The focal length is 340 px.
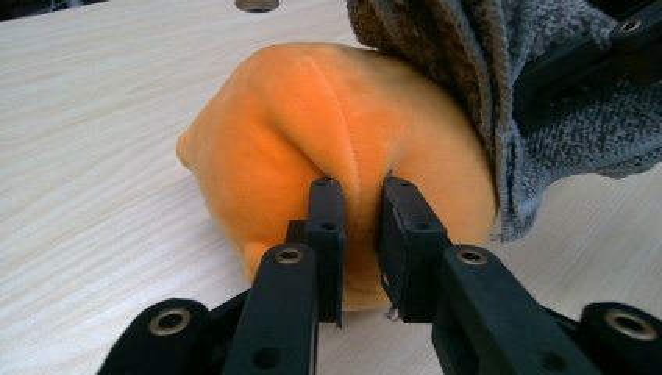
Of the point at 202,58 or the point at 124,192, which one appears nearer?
the point at 124,192

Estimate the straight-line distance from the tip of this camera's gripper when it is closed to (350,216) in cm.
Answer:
1.5

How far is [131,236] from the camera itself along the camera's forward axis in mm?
190

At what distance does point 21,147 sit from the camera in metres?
0.226

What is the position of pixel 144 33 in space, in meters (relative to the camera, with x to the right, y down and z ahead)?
(-0.183, -0.151, 0.329)

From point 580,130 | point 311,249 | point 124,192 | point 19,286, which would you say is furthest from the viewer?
point 124,192

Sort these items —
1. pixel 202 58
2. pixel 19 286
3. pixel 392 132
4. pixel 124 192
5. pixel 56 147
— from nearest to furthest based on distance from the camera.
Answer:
1. pixel 392 132
2. pixel 19 286
3. pixel 124 192
4. pixel 56 147
5. pixel 202 58

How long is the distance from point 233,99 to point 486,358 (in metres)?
0.098

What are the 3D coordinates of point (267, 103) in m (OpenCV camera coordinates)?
(-0.019, -0.025, 0.100)

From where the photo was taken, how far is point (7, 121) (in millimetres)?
241

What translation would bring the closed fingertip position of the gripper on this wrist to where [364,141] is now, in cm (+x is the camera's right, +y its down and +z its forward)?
(0.0, -2.1, -1.8)

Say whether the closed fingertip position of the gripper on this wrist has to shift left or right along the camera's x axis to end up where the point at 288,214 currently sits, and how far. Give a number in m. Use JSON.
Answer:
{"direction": "left", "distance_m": 0.023}

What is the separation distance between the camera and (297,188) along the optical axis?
10.3 cm

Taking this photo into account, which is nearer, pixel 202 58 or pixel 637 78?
pixel 637 78

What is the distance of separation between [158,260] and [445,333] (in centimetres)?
16.1

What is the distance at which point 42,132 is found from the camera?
0.237m

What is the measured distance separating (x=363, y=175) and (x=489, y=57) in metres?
0.062

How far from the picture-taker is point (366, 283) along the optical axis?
10.8 cm

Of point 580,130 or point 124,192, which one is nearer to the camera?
point 580,130

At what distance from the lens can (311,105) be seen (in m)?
0.096

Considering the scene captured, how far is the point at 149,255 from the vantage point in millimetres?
183

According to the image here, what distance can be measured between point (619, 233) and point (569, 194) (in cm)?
3.6

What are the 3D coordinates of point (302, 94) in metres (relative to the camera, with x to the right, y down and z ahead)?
(-0.008, -0.027, 0.097)

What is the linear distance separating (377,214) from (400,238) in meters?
0.021

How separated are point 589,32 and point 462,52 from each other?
39mm

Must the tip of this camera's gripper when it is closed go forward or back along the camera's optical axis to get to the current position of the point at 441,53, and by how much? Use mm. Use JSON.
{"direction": "forward", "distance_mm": 18}

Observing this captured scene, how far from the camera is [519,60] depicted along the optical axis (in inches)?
4.55
